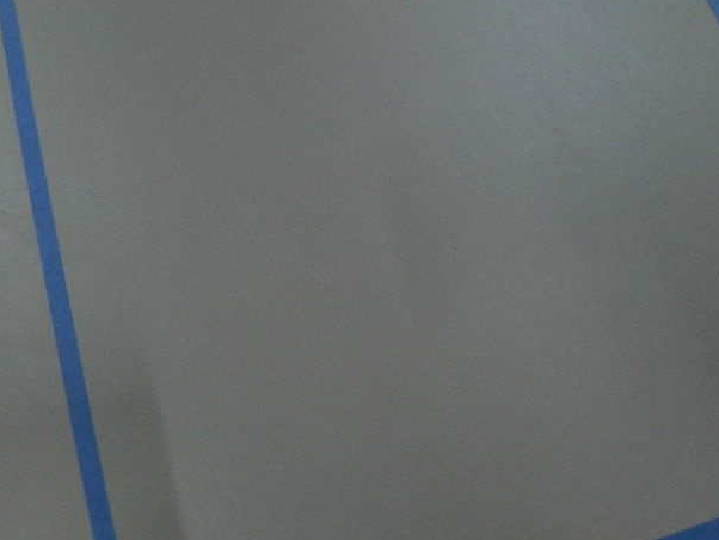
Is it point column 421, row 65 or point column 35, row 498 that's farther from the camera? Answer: That's point column 421, row 65.
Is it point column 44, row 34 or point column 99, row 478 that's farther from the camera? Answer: That's point column 44, row 34.
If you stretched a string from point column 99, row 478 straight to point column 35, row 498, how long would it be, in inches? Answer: That's roughly 1.2 inches.
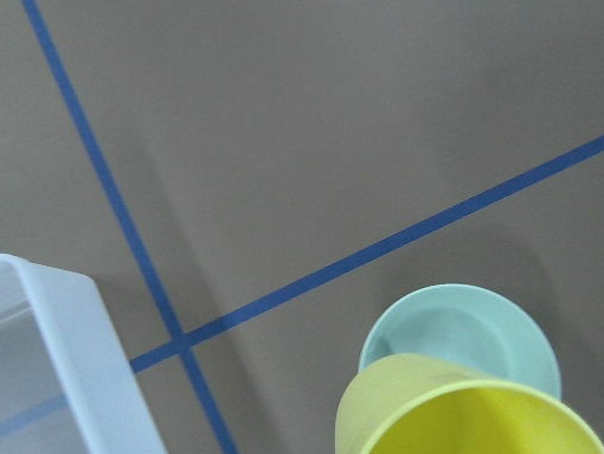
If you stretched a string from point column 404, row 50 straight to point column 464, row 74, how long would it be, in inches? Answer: That's roughly 1.9 inches.
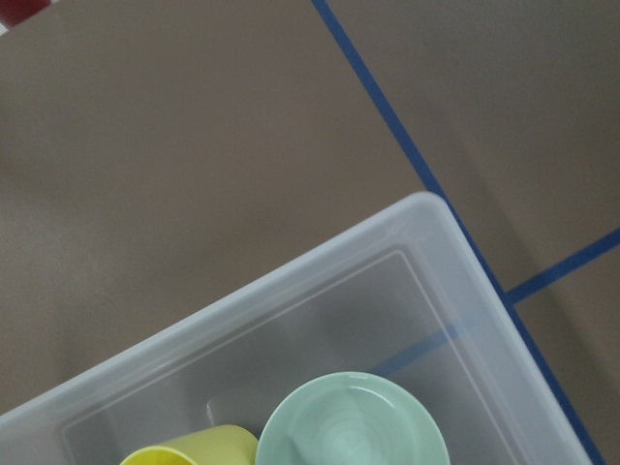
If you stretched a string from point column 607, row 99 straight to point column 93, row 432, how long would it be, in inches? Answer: That's roughly 18.3 inches.
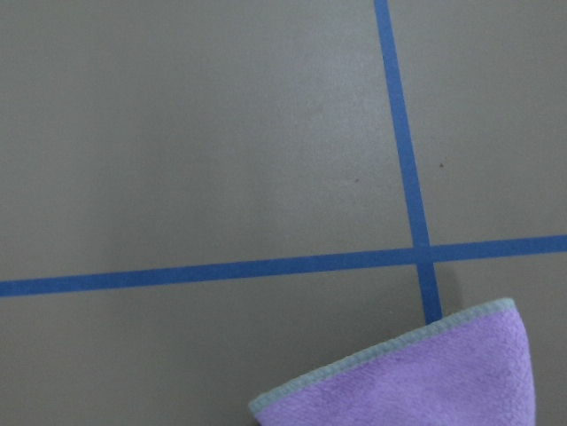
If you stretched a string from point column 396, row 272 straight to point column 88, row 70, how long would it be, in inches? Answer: That's roughly 10.3 inches.
